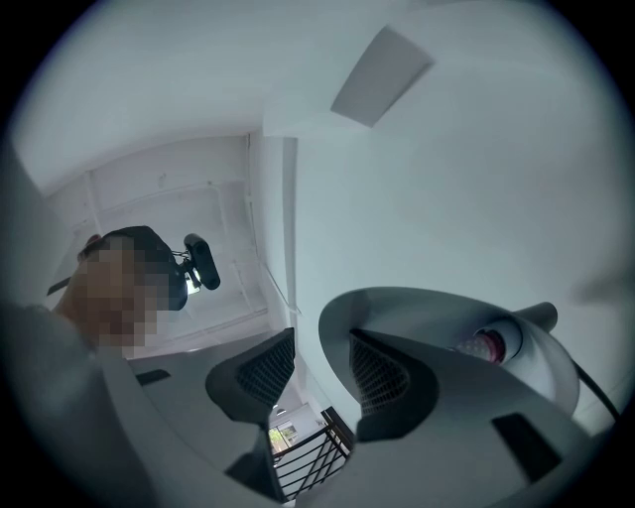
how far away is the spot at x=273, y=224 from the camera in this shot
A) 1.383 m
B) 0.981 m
B

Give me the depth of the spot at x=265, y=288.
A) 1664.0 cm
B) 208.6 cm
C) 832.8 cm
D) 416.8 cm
B

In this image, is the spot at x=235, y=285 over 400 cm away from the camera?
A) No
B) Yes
A

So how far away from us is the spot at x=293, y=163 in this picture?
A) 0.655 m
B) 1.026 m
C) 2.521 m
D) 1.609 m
A

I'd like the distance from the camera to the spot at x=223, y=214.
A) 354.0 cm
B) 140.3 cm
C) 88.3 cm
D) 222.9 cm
B

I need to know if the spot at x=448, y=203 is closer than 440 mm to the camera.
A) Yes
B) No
A

